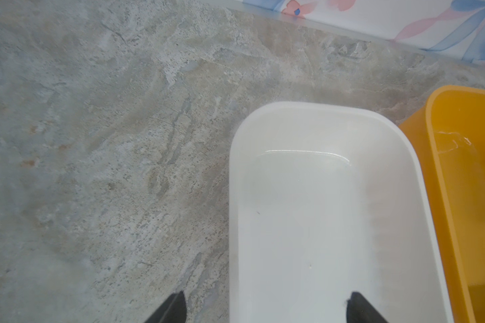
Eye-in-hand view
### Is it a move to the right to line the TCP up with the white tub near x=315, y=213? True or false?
True

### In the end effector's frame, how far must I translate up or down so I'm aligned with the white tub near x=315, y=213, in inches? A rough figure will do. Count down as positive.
2

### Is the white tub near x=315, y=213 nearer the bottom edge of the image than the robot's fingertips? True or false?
False

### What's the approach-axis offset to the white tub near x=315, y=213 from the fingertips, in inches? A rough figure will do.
5

